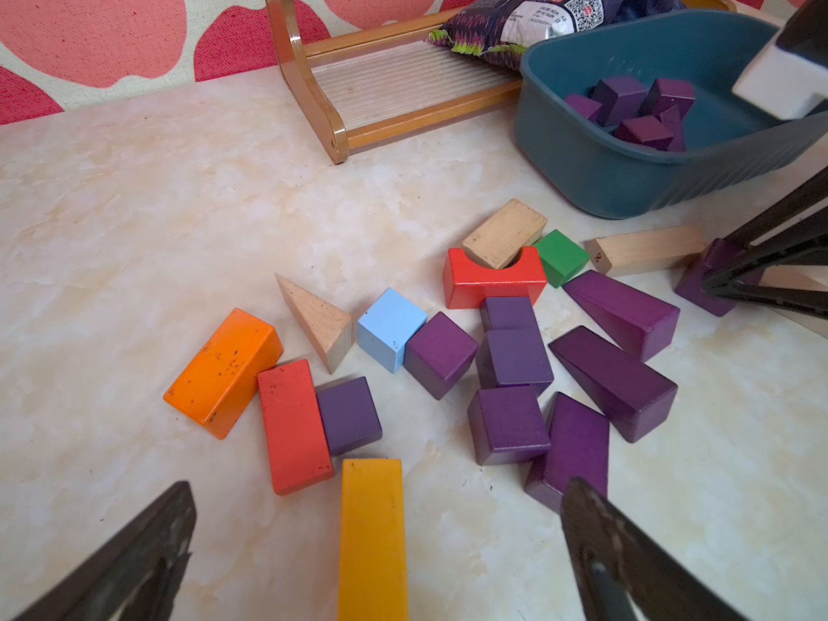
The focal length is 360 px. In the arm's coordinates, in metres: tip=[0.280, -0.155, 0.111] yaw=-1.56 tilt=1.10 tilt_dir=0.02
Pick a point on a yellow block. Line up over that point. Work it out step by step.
Yellow block: at (374, 579)
Going straight down, the gripper lands at: (377, 528)
Gap right in the image ≈ -0.001 m
Gap up in the image ≈ -0.017 m
Image right, in the arm's axes = (cos(yaw), sin(yaw)) = (cos(-1.56), sin(-1.56)) = (0.011, -1.000)
Image up, in the arm's axes = (-sin(yaw), cos(yaw)) = (1.000, 0.011)
Move = gap right * image right + gap up * image up = -0.001 * (0.011, -1.000) + (-0.017) * (1.000, 0.011) = (-0.017, 0.001) m
Goal = tip + move = (0.280, -0.155) + (-0.017, 0.001) = (0.263, -0.154) m
Distance to move = sqrt((-0.017)^2 + 0.001^2) = 0.017 m
Lined up before moving (within 0.02 m)? 0.017 < 0.02, so yes
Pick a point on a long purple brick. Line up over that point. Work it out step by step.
Long purple brick: at (633, 395)
Going straight down, the gripper lands at: (377, 528)
Gap right in the image ≈ 0.137 m
Gap up in the image ≈ 0.056 m
Image right, in the arm's axes = (cos(yaw), sin(yaw)) = (cos(-1.56), sin(-1.56)) = (0.011, -1.000)
Image up, in the arm's axes = (-sin(yaw), cos(yaw)) = (1.000, 0.011)
Move = gap right * image right + gap up * image up = 0.137 * (0.011, -1.000) + 0.056 * (1.000, 0.011) = (0.058, -0.136) m
Goal = tip + move = (0.280, -0.155) + (0.058, -0.136) = (0.338, -0.291) m
Distance to move = sqrt(0.058^2 + (-0.136)^2) = 0.148 m
Lined up before moving (within 0.02 m)? 0.148 >= 0.02, so no
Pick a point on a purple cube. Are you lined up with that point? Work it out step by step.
Purple cube: at (579, 428)
Going straight down, the gripper lands at: (377, 528)
Gap right in the image ≈ 0.106 m
Gap up in the image ≈ 0.042 m
Image right, in the arm's axes = (cos(yaw), sin(yaw)) = (cos(-1.56), sin(-1.56)) = (0.011, -1.000)
Image up, in the arm's axes = (-sin(yaw), cos(yaw)) = (1.000, 0.011)
Move = gap right * image right + gap up * image up = 0.106 * (0.011, -1.000) + 0.042 * (1.000, 0.011) = (0.043, -0.106) m
Goal = tip + move = (0.280, -0.155) + (0.043, -0.106) = (0.323, -0.261) m
Distance to move = sqrt(0.043^2 + (-0.106)^2) = 0.114 m
Lined up (within 0.02 m)? 0.114 >= 0.02, so no
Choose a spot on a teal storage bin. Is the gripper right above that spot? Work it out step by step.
Teal storage bin: at (618, 179)
Going straight down, the gripper lands at: (377, 528)
Gap right in the image ≈ 0.170 m
Gap up in the image ≈ 0.191 m
Image right, in the arm's axes = (cos(yaw), sin(yaw)) = (cos(-1.56), sin(-1.56)) = (0.011, -1.000)
Image up, in the arm's axes = (-sin(yaw), cos(yaw)) = (1.000, 0.011)
Move = gap right * image right + gap up * image up = 0.170 * (0.011, -1.000) + 0.191 * (1.000, 0.011) = (0.193, -0.168) m
Goal = tip + move = (0.280, -0.155) + (0.193, -0.168) = (0.473, -0.323) m
Distance to move = sqrt(0.193^2 + (-0.168)^2) = 0.256 m
Lined up (within 0.02 m)? 0.256 >= 0.02, so no
